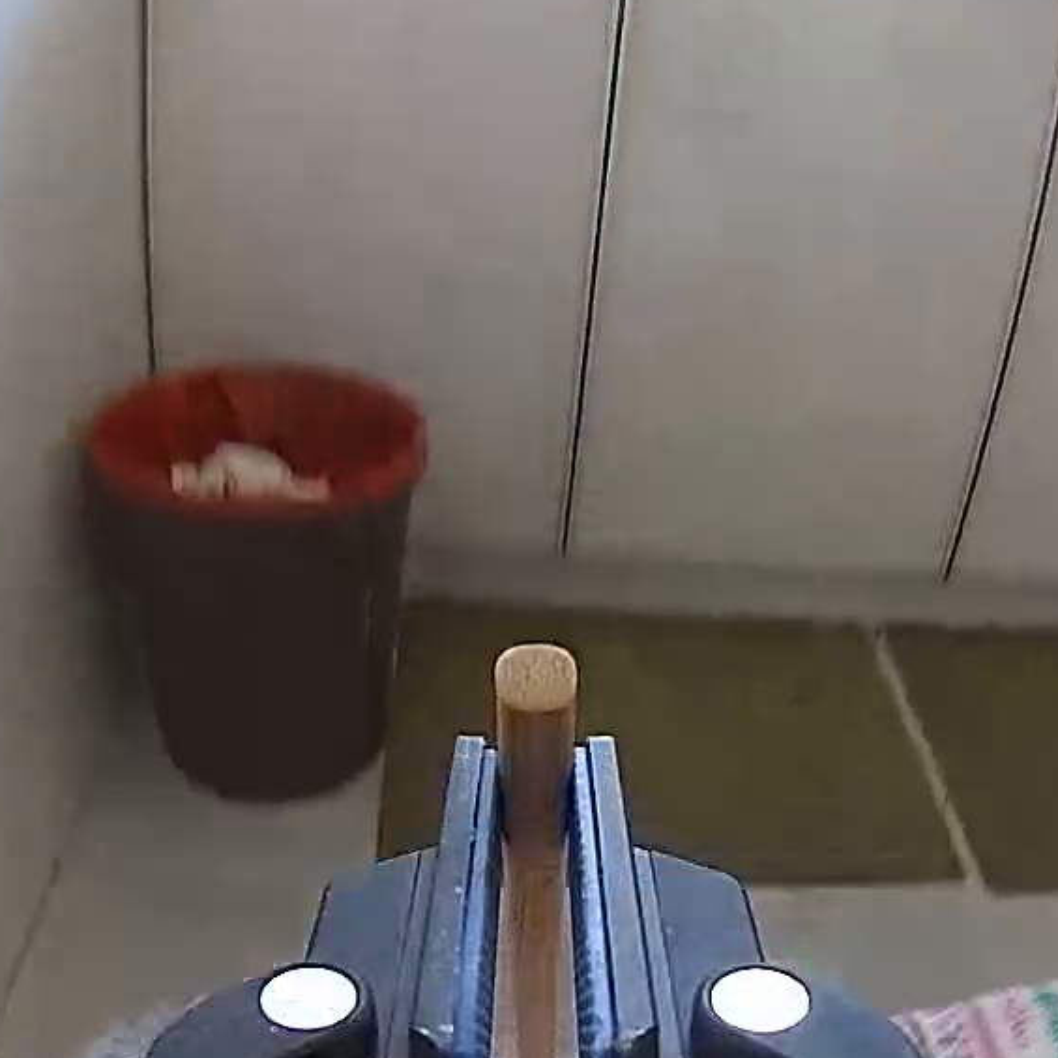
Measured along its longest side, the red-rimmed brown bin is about thirty-seven centimetres.
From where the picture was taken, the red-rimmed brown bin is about eighty-four centimetres away.
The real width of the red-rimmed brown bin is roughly twenty-two centimetres.
